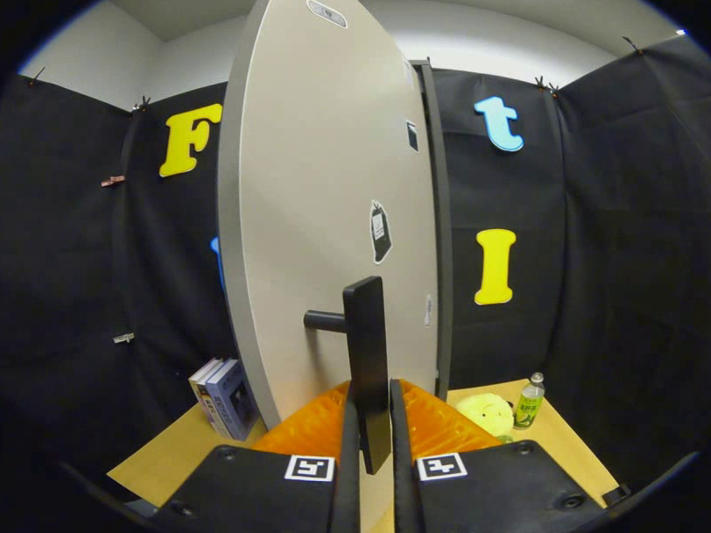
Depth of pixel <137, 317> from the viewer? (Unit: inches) Approximately 36.5 inches.
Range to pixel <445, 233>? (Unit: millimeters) The camera is 453 millimeters from pixel <445, 233>.
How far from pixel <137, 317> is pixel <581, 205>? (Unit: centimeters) Approximately 187.8 centimeters.
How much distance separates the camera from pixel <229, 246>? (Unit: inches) Maybe 4.3 inches.
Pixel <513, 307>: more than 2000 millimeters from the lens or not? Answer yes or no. no
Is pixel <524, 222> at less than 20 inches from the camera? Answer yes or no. no
